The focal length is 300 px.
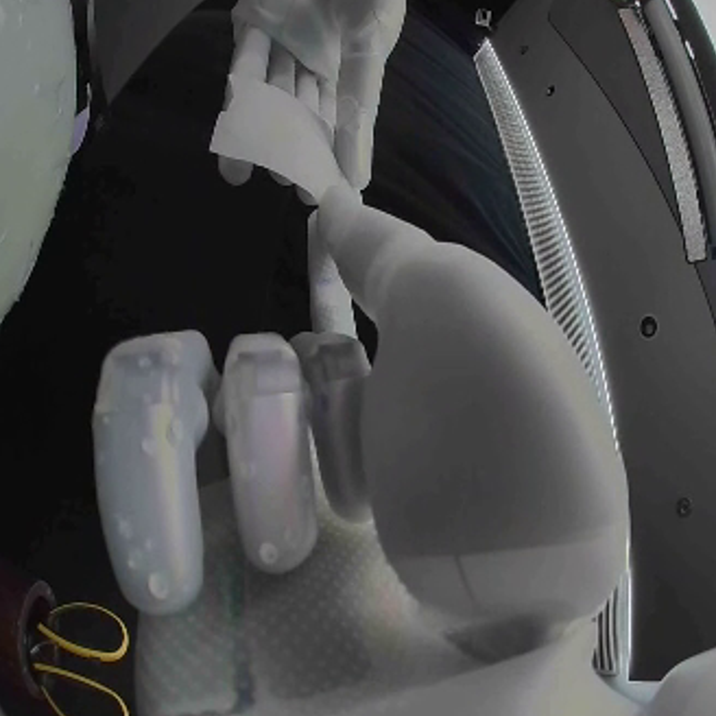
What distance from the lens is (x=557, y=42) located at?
130.1 centimetres

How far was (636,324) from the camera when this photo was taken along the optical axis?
3.127 feet

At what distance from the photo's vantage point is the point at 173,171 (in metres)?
0.542

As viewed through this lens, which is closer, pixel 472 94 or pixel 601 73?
pixel 601 73

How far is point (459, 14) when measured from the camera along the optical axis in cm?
178.9

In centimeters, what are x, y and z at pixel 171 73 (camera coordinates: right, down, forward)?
(-53.6, -59.2, 55.5)

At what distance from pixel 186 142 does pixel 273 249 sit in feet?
1.034

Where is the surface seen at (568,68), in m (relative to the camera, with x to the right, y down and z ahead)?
(1.426, -1.557, 1.248)

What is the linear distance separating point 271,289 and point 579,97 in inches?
80.89

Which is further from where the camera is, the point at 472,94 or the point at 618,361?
the point at 472,94

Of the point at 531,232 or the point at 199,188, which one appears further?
the point at 531,232

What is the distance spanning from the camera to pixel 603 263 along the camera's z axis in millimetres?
1111

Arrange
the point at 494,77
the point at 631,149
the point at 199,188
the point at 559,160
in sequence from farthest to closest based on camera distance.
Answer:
the point at 494,77 > the point at 559,160 > the point at 631,149 > the point at 199,188

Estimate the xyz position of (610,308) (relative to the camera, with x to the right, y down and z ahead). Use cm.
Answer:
(120.8, -15.2, 107.2)

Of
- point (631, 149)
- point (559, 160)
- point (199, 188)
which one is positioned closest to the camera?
point (199, 188)

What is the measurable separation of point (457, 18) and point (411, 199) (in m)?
2.254

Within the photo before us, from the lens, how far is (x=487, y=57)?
1901 millimetres

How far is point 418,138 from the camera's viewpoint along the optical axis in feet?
3.743

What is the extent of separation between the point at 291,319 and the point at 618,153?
1.763 m

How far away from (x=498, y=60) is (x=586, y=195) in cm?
151.8

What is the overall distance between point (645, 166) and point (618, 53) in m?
0.707

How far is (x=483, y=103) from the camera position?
1.758m

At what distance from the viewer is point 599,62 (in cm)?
102.2
